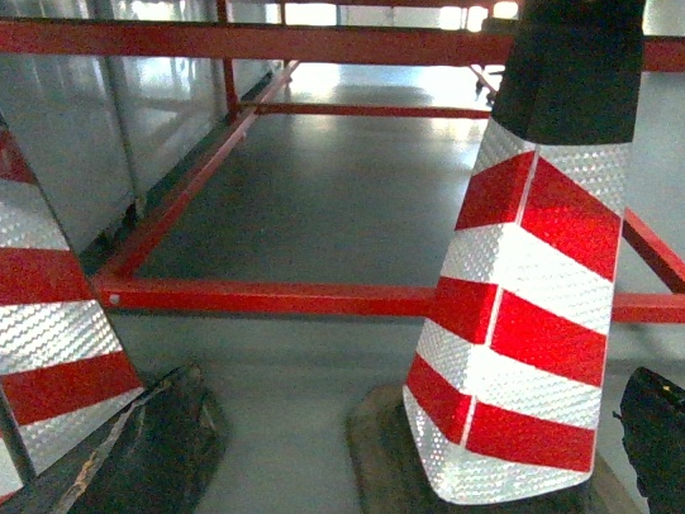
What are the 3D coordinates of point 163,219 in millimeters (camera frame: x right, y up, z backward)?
(-394, 82, -1160)

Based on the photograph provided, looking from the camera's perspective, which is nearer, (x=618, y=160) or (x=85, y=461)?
(x=85, y=461)

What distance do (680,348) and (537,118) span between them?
0.796 m

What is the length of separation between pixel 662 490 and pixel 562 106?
0.397 m

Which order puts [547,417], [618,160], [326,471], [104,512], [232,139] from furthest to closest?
[232,139]
[326,471]
[547,417]
[618,160]
[104,512]

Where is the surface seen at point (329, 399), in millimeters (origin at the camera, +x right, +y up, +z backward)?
(-20, -238, -848)

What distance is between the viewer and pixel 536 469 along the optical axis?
571mm

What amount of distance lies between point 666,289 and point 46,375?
1.200 meters

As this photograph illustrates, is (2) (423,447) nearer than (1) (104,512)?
No

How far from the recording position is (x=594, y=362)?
53.0 cm

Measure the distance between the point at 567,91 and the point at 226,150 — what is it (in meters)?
1.353

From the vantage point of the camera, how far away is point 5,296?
488mm

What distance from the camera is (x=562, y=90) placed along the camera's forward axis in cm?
41.8

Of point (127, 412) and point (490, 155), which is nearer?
point (127, 412)

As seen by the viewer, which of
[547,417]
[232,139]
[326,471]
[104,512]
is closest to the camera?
[104,512]

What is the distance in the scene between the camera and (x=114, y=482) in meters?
0.074

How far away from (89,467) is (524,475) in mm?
600

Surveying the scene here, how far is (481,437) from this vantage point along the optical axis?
54.2 cm

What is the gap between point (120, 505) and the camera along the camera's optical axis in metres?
0.074

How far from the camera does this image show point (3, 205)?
0.485m

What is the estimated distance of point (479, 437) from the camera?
54.1cm

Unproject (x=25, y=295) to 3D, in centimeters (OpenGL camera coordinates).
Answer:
(-30.5, -3.8, -50.8)

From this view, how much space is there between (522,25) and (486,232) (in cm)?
18.5
